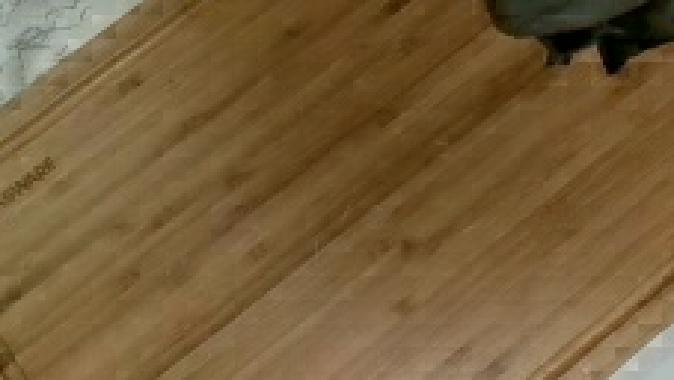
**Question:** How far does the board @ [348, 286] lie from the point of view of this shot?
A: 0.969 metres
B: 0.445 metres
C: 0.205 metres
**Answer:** B

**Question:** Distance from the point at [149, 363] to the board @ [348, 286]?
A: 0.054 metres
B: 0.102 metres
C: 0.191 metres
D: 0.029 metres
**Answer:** B

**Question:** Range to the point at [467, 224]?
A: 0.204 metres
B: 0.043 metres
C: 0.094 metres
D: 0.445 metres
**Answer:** D

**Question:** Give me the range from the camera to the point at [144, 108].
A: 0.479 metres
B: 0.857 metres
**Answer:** A

